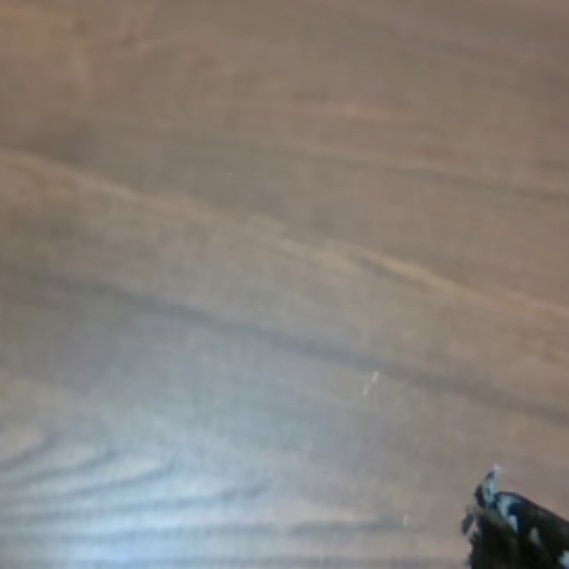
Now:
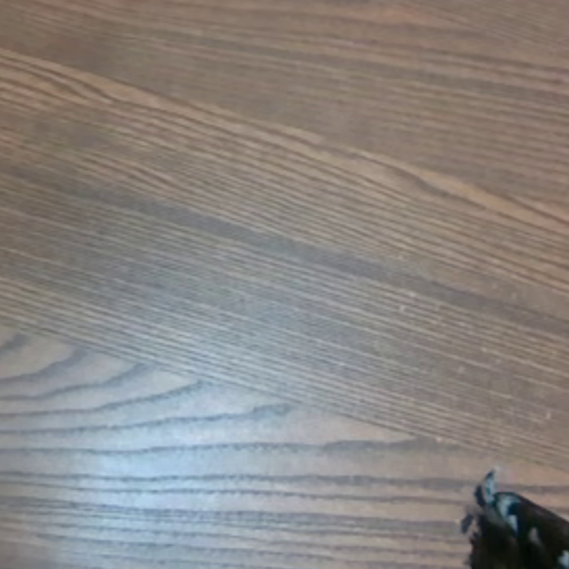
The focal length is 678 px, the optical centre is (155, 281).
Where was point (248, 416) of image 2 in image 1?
[219, 499]
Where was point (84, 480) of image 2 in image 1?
[56, 567]
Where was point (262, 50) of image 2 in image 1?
[229, 145]
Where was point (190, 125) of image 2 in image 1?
[160, 216]
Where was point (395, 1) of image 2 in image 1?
[352, 97]
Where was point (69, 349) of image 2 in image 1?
[43, 435]
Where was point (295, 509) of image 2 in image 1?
out of view
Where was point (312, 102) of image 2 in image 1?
[276, 193]
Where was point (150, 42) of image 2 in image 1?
[123, 138]
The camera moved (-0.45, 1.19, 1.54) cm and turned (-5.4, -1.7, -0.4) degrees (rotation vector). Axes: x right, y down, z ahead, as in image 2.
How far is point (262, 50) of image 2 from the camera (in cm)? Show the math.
Same point in image 1: (229, 145)
Lens distortion: small
Corrected for the turn = (229, 145) rotated by (5.4, 1.7, 0.4) degrees = (253, 77)
Shift in y = 77 − 50 = 27 px
Pixels from centre = 77 − 281 = -204 px
Depth = (focal length × move down − pixels from centre × move ahead) ÷ shift = (678 × 1.19 − (-204) × 1.54) ÷ 27 = (806.82 − (-314.16)) ÷ 27 = 1120.98 ÷ 27 = 41.5 cm
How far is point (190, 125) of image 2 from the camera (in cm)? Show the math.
Same point in image 1: (160, 216)
Lens distortion: small
Corrected for the turn = (160, 216) rotated by (5.4, 1.7, 0.4) degrees = (181, 151)
Shift in y = 151 − 125 = 26 px
Pixels from centre = 151 − 281 = -130 px
Depth = (focal length × move down − pixels from centre × move ahead) ÷ shift = (678 × 1.19 − (-130) × 1.54) ÷ 26 = (806.82 − (-200.2)) ÷ 26 = 1007.02 ÷ 26 = 38.7 cm
